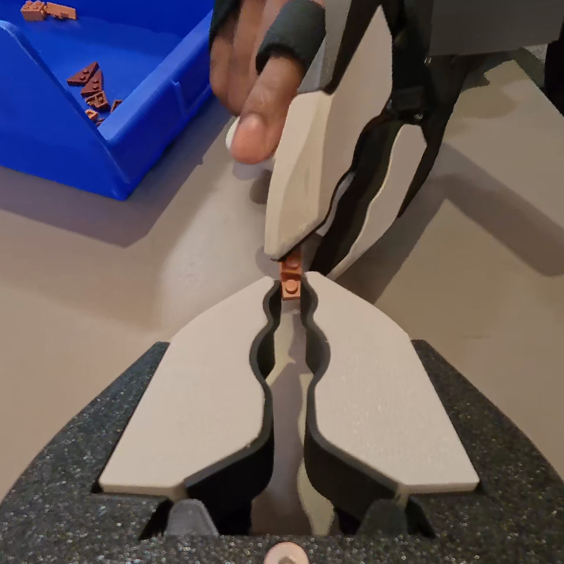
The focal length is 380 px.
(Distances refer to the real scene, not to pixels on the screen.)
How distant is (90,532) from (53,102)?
18.4 cm

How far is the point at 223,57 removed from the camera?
0.643 ft

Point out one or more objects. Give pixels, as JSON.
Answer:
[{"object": "small brown brick", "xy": [290, 283]}]

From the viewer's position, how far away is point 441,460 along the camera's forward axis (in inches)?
2.54

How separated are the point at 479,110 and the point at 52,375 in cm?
32.3

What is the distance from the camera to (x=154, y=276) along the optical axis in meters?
0.21

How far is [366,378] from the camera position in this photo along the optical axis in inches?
3.24

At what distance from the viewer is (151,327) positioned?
0.20 meters

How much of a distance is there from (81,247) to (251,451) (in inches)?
7.82

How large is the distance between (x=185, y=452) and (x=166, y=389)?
17 mm

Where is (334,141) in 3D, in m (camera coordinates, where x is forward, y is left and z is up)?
(0.136, -0.018, 0.048)

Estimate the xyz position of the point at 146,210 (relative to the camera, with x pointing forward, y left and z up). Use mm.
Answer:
(240, 83, 42)

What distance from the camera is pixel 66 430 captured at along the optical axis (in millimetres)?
72

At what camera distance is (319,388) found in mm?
80

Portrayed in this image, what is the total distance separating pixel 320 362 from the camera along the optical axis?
97mm
